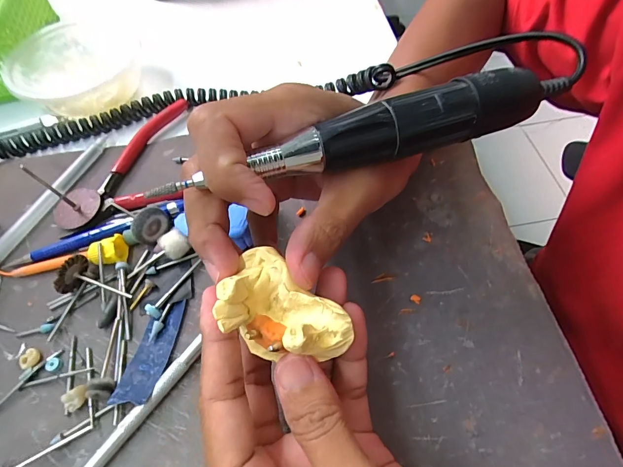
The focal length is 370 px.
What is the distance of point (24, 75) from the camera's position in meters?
0.280

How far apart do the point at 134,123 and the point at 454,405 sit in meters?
0.305

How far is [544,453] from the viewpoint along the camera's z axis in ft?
0.558

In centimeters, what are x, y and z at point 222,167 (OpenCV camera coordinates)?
(-3.2, -2.4, 13.2)

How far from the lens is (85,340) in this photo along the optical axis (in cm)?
21.0

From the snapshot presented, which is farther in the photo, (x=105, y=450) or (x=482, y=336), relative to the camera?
(x=482, y=336)

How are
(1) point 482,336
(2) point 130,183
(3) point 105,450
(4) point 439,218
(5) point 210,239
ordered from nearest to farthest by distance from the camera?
(5) point 210,239 < (3) point 105,450 < (1) point 482,336 < (4) point 439,218 < (2) point 130,183

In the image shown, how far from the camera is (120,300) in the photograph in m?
0.214

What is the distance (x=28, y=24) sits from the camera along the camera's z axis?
0.319 m

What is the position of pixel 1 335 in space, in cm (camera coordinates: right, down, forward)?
(-18.0, 5.9, 21.3)

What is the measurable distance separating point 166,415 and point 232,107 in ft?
0.510

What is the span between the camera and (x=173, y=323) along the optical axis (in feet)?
0.693

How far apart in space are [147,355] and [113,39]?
449mm

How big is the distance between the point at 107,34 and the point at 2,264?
0.370 metres

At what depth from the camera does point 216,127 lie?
0.434 ft

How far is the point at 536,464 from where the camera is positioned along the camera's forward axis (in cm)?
16.8

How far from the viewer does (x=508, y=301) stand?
0.208 meters

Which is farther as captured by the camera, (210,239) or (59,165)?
(59,165)

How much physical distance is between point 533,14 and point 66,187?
37.5 centimetres

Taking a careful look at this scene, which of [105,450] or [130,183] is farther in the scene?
[130,183]

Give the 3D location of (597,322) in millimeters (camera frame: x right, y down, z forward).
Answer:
(233, 73, 298)

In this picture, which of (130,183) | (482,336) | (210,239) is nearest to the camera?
(210,239)

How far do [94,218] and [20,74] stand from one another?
14.0 centimetres
